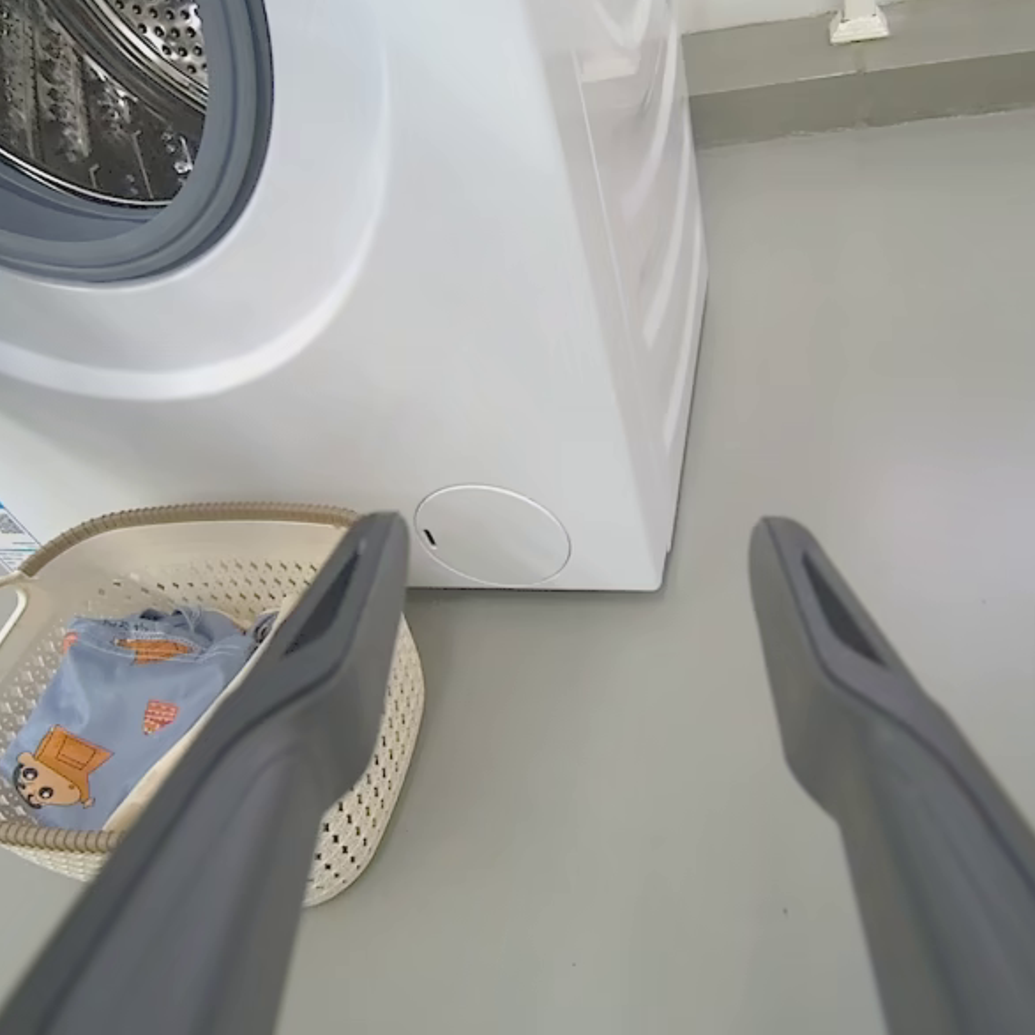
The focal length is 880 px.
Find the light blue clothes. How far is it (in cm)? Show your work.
Location: (115, 717)
Edge pixels: (25, 803), (189, 607)
Size in the image = sqrt((189 - 25)**2 + (803 - 607)**2) = 256 px
Real size ~ 15.4 cm
Distance = focal length * real size / size in the image = 880 * 15.4 / 256 = 52.9 cm
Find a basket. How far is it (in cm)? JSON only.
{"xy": [203, 523], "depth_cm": 60.8}
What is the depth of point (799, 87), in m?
1.10
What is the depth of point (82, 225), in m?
0.54
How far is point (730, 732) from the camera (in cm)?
54.7
